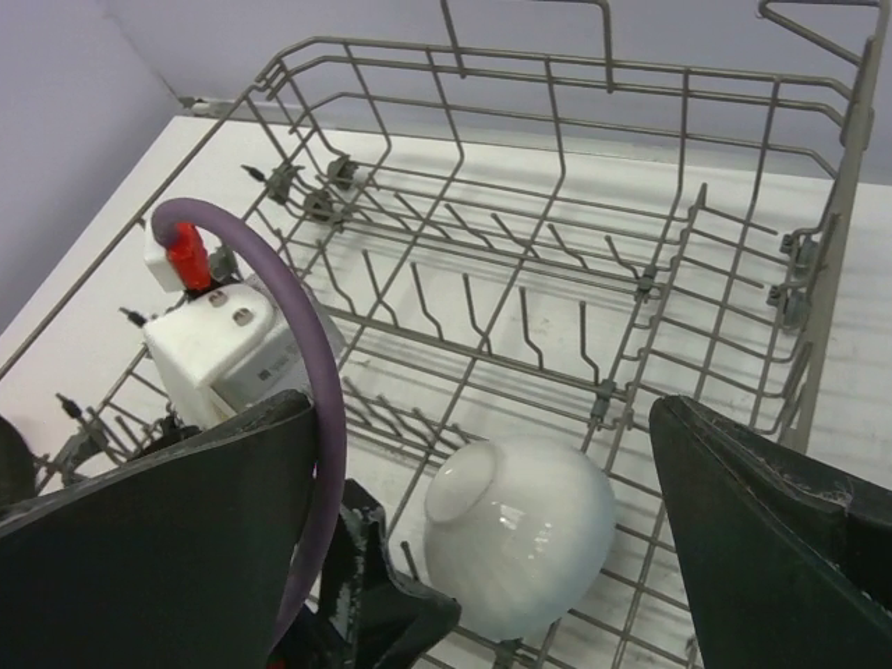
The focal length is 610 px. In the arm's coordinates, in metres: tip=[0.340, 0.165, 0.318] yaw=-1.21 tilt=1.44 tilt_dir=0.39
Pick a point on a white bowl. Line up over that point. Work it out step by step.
White bowl: pixel (519, 537)
Where the gripper would land: (569, 564)
Gap right in the picture ≈ -0.024 m
Gap up in the picture ≈ 0.011 m
Picture right, in the arm's axes = (cos(yaw), sin(yaw)) = (cos(-1.21), sin(-1.21)) = (0.353, -0.936)
Picture up, in the arm's axes = (-sin(yaw), cos(yaw)) = (0.936, 0.353)
Move = gap right * picture right + gap up * picture up = -0.024 * (0.353, -0.936) + 0.011 * (0.936, 0.353) = (0.002, 0.026) m
New position = tip + move = (0.340, 0.165) + (0.002, 0.026) = (0.342, 0.191) m
Length of the move = sqrt(0.002^2 + 0.026^2) = 0.026 m
Lined up already (within 0.02 m)? 0.026 >= 0.02, so no
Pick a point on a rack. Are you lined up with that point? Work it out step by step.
Rack: pixel (551, 291)
Where the gripper would land: (569, 564)
Gap right in the picture ≈ -0.013 m
Gap up in the picture ≈ 0.255 m
Picture right, in the arm's axes = (cos(yaw), sin(yaw)) = (cos(-1.21), sin(-1.21)) = (0.353, -0.936)
Picture up, in the arm's axes = (-sin(yaw), cos(yaw)) = (0.936, 0.353)
Move = gap right * picture right + gap up * picture up = -0.013 * (0.353, -0.936) + 0.255 * (0.936, 0.353) = (0.234, 0.102) m
New position = tip + move = (0.340, 0.165) + (0.234, 0.102) = (0.574, 0.267) m
Length of the move = sqrt(0.234^2 + 0.102^2) = 0.255 m
Lined up (within 0.02 m)? 0.255 >= 0.02, so no
